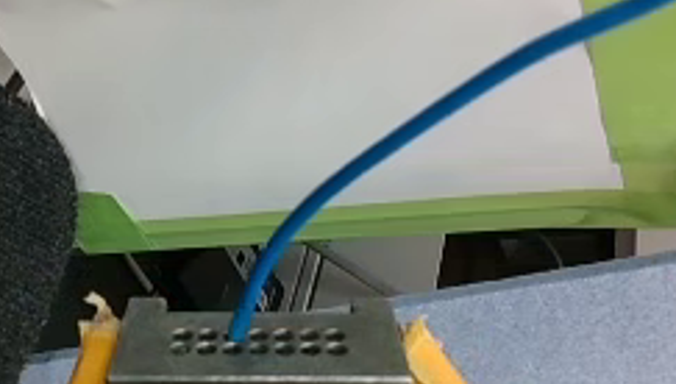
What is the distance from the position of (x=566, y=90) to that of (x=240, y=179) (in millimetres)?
155

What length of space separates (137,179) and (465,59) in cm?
18.7

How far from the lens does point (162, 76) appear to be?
355mm

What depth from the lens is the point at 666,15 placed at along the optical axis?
27.1cm

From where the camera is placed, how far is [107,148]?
402 millimetres

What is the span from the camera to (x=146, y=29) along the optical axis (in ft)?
1.107

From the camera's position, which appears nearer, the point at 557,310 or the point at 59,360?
the point at 557,310

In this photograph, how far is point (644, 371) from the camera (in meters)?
0.377

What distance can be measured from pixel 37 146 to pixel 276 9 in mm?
163

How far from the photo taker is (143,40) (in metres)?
0.343

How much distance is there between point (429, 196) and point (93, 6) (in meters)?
0.162

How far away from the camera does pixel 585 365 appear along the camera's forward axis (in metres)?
0.378

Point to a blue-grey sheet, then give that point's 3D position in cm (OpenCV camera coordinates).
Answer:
(652,382), at (13.6, 8.4, 38.2)

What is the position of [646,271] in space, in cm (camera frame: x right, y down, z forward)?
(12.0, 3.1, 34.3)

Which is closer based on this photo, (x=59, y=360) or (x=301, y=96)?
(x=301, y=96)

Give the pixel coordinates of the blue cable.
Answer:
[485,76]

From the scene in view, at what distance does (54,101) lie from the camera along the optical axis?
396 millimetres

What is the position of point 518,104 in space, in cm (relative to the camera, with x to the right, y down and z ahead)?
(6.4, -3.1, 31.2)

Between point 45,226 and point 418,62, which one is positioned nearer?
point 418,62
